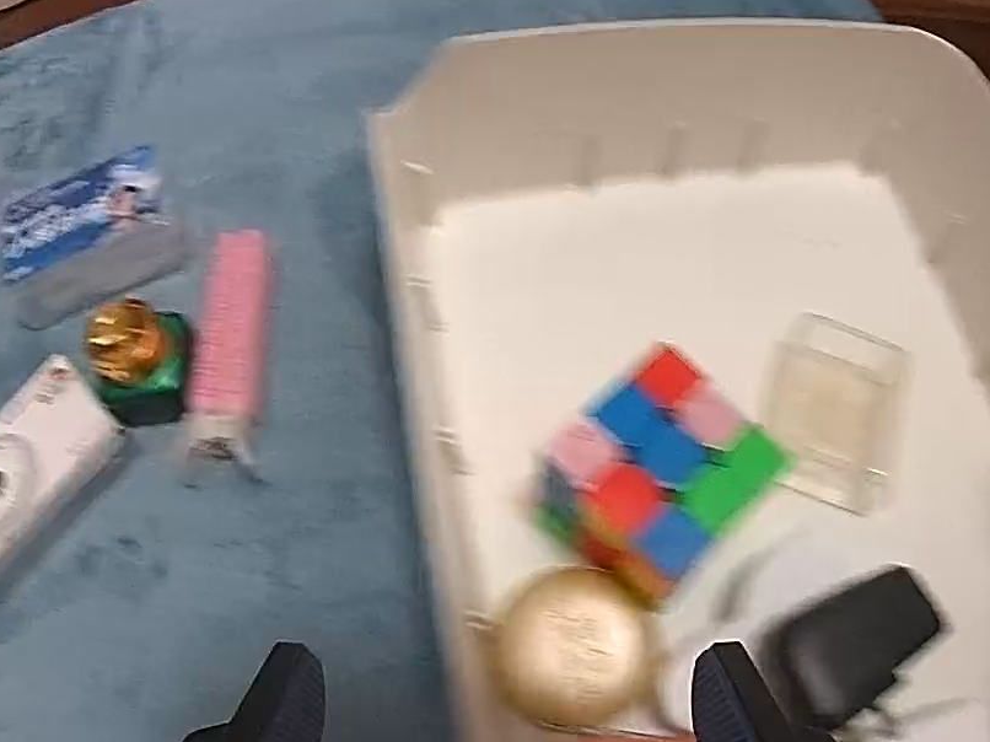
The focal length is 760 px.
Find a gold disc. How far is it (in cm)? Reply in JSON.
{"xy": [572, 644], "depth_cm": 23.3}
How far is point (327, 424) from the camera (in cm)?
27.9
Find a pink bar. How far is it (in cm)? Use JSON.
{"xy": [231, 333], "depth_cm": 27.0}
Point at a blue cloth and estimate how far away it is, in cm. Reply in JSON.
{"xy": [70, 722], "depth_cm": 24.0}
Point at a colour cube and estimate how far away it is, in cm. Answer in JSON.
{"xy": [651, 471], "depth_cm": 21.2}
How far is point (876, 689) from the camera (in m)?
0.20
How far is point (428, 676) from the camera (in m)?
0.25
